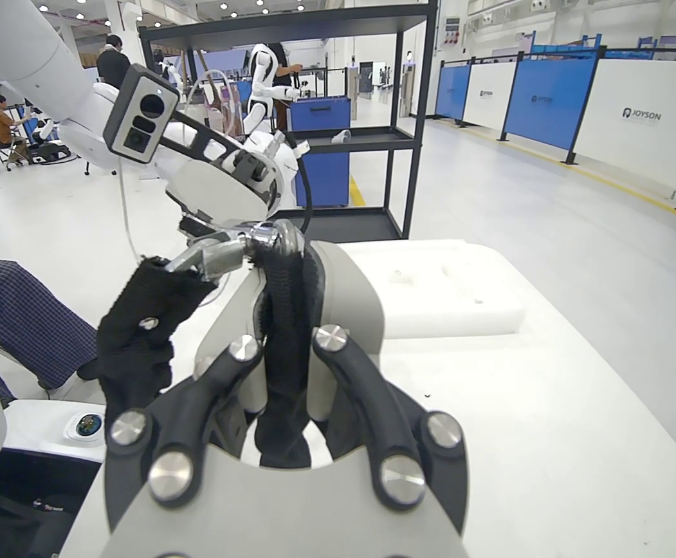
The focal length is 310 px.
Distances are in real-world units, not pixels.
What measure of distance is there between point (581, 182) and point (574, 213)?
89.0 cm

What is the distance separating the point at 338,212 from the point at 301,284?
114.3cm

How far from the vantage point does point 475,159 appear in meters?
3.426

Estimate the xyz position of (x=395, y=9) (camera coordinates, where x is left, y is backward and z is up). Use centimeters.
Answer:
(-13.8, -69.9, 63.9)

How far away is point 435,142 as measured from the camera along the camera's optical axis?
13.426ft

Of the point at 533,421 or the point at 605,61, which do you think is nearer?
the point at 533,421

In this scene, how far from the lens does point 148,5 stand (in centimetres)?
411.3

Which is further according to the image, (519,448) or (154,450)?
(519,448)

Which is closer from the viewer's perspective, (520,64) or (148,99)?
(148,99)

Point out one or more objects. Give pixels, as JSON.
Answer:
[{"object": "silver barrel", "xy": [223, 254]}, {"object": "cable lock", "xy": [281, 331]}]

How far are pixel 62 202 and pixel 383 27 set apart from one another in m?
2.754

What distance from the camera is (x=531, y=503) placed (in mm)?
285

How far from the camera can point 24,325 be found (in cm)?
71.8

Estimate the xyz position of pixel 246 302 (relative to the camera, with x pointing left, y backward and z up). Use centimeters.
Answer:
(3.2, -10.2, -0.8)

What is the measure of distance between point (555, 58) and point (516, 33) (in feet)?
5.678

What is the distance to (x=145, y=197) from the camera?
91.41 inches

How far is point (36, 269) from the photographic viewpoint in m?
1.430

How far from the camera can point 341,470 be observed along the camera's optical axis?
0.063 meters
